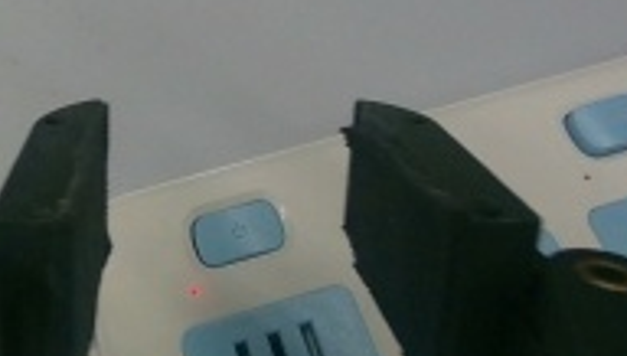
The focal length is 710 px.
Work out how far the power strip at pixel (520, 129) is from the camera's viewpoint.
around 16.4 centimetres
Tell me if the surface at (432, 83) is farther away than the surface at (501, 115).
yes
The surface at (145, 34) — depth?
around 20.0 centimetres
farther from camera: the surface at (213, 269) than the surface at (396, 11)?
no
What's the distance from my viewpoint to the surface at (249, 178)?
around 15.1 centimetres
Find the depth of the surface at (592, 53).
around 21.5 centimetres
